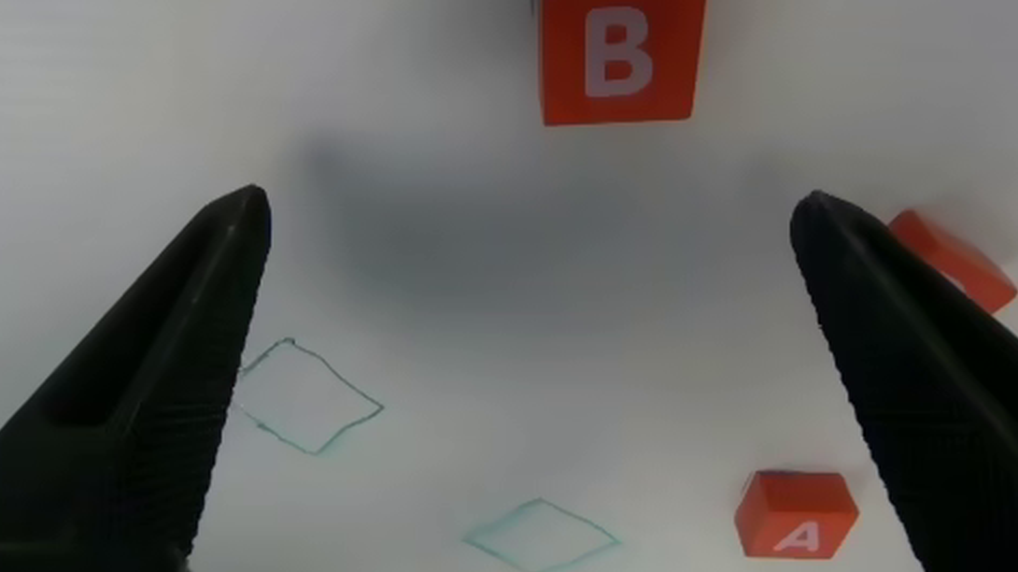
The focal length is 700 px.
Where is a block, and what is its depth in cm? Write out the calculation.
Pixel: (620, 3)
Edges: (540, 43), (700, 36)
Size in the image = √((700 − 540)² + (43 − 36)²) = 160 px
True size ≈ 2.9 cm
Distance = focal length × true size / size in the image = 700 × 2.9 / 160 = 12.7 cm
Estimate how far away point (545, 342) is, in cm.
19.9
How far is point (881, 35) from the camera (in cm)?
14.4
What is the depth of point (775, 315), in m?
0.191
